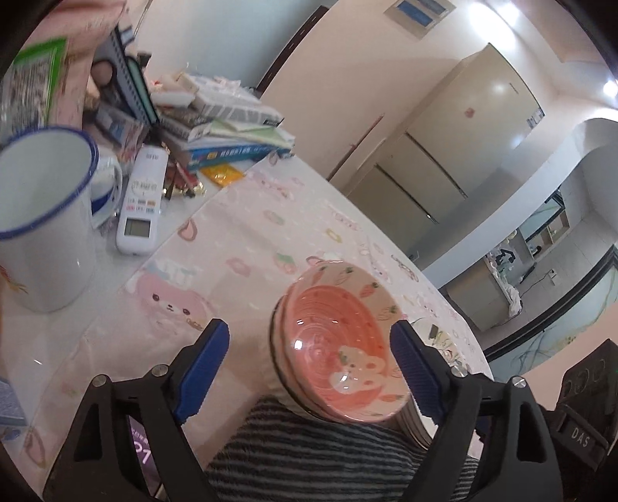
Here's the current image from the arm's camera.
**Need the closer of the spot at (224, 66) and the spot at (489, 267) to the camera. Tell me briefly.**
The spot at (489, 267) is nearer the lens.

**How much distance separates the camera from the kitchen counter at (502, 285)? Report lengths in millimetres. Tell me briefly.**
Its depth is about 1364 mm.

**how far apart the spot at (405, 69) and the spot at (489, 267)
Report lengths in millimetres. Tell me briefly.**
About 1484 mm.

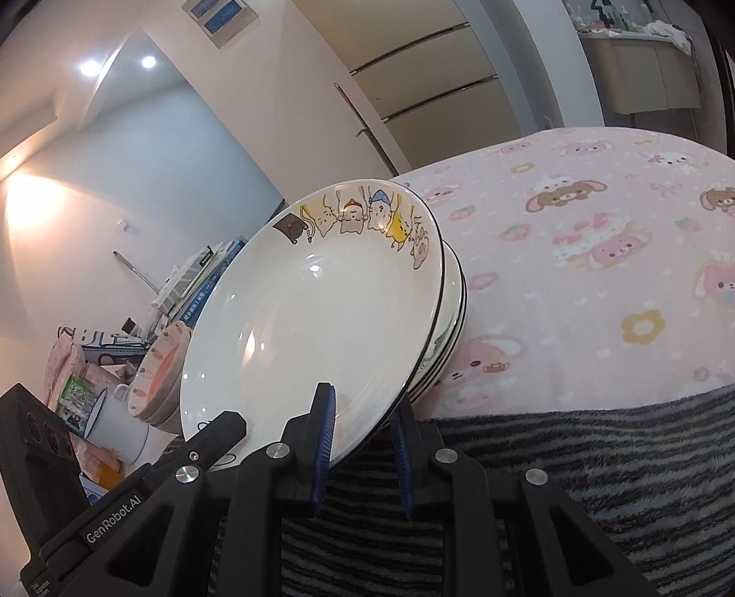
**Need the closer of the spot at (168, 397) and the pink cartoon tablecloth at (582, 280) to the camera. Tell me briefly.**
The pink cartoon tablecloth at (582, 280) is nearer the lens.

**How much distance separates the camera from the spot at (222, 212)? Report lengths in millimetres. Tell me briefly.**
Its depth is about 2830 mm.

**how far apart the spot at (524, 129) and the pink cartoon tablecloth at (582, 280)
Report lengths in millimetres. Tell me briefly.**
About 1679 mm.

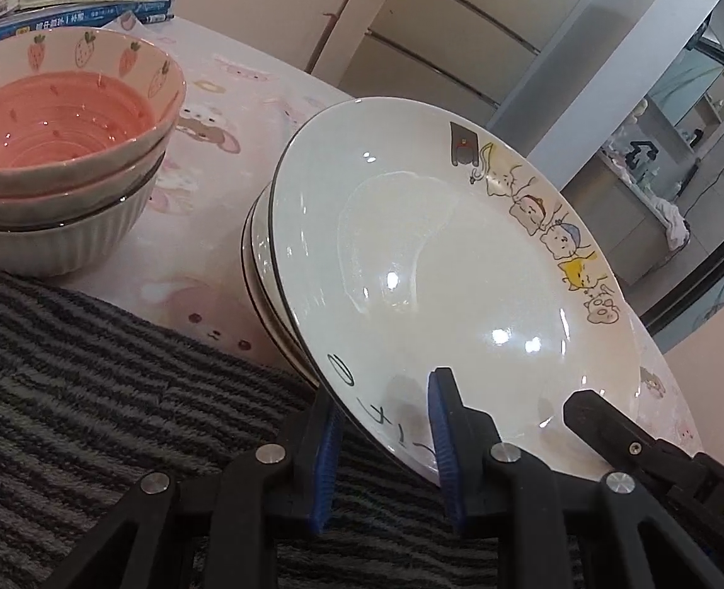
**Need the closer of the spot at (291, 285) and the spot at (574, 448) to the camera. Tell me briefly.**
The spot at (291, 285) is nearer the lens.

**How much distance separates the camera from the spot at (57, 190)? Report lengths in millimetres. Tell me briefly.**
Its depth is about 87 mm.

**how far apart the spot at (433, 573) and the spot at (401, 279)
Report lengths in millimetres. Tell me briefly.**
About 119 mm.

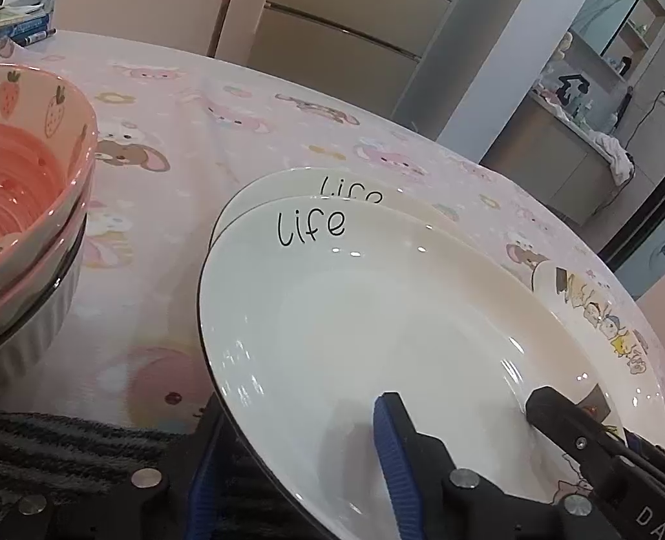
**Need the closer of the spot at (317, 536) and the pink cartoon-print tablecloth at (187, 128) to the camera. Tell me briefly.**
The spot at (317, 536) is nearer the lens.

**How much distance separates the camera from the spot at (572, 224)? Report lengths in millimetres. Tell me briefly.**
Its depth is about 1923 mm.

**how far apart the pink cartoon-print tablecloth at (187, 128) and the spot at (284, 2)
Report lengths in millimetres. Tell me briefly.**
About 958 mm.

